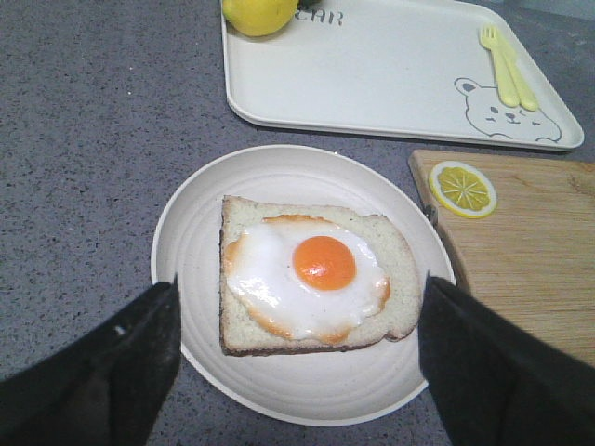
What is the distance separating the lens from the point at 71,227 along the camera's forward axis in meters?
0.295

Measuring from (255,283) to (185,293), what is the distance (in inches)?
1.72

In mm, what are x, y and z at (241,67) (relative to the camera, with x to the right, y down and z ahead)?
(-55, -129, 438)

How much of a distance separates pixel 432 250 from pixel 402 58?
0.907 ft

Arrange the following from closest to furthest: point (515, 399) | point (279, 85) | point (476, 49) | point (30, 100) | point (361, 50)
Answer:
point (515, 399)
point (30, 100)
point (279, 85)
point (361, 50)
point (476, 49)

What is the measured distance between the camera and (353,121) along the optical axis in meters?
0.430

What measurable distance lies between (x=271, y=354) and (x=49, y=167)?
20.0cm

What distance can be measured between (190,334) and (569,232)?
318 millimetres

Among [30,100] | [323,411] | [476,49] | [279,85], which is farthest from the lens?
[476,49]

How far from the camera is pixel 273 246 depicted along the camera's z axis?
0.956 feet

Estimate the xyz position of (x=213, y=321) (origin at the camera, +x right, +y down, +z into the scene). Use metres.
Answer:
(-0.051, 0.072, 0.276)

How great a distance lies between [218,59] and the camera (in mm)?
439

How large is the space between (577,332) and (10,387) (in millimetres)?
355

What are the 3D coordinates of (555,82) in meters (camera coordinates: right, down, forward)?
(0.321, -0.150, 0.574)

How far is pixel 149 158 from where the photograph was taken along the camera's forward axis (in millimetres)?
345

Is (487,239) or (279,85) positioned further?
(279,85)

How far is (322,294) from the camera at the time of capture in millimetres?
282

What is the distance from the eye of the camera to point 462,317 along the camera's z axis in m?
0.090

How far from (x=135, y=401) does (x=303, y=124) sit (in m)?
0.330

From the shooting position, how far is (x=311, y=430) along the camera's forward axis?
25.7 cm

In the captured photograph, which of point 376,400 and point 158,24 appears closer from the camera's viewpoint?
point 376,400

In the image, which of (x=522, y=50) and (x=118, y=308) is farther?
(x=522, y=50)

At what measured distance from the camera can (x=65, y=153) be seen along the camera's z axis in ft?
1.080
